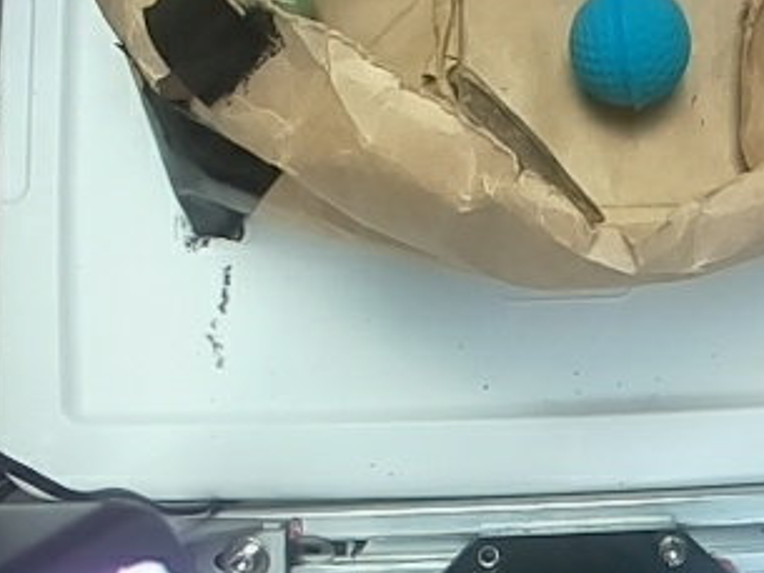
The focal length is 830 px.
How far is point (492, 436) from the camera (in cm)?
28.3
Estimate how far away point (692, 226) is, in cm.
16.1
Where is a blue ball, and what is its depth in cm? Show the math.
Position in the image: (629, 28)
Opposite edges: (573, 33), (686, 56)
Size in pixels = √((686 − 573)² + (56 − 33)²) = 115 px
Actual size ≈ 3.7 cm
Distance = focal length × actual size ÷ size in pixels = 830 × 3.7 ÷ 115 = 26.7 cm
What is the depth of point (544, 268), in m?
0.170
